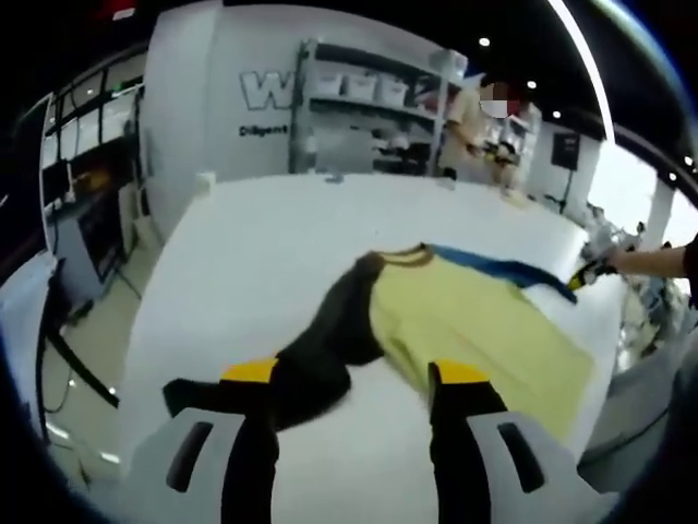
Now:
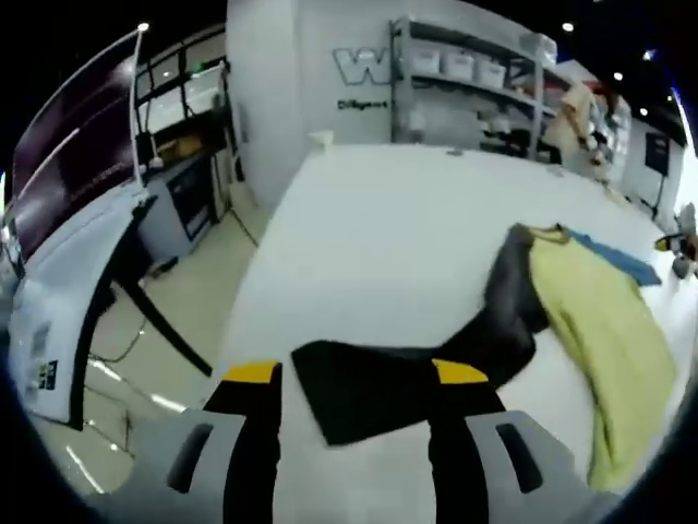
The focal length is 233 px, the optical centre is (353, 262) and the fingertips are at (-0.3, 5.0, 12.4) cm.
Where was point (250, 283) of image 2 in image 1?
[136, 334]
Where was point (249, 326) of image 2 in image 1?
[136, 371]
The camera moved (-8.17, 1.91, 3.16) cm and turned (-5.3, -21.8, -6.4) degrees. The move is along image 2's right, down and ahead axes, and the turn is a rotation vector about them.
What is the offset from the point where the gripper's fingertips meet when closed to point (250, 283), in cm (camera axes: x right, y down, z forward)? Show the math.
Same point in image 1: (136, 334)
Lens distortion: too large to triangulate
Depth ≈ 30.5 cm
Right of the camera ≈ -14.6 cm
Down from the camera ≈ 2.9 cm
From the fingertips = (right, down, depth) − fingertips = (-14.6, 2.9, 30.5) − (-0.3, 5.0, 12.4) = (-14.3, -2.1, 18.1) cm
Would the fingertips close on that exact spot? no
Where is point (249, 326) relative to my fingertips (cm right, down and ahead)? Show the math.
Same point in image 1: (136, 371)
Lens distortion: too large to triangulate
Depth ≈ 24.1 cm
Right of the camera ≈ -12.0 cm
Down from the camera ≈ 7.4 cm
From the fingertips = (right, down, depth) − fingertips = (-12.0, 7.4, 24.1) − (-0.3, 5.0, 12.4) = (-11.7, 2.4, 11.7) cm
Would the fingertips close on that exact spot? no
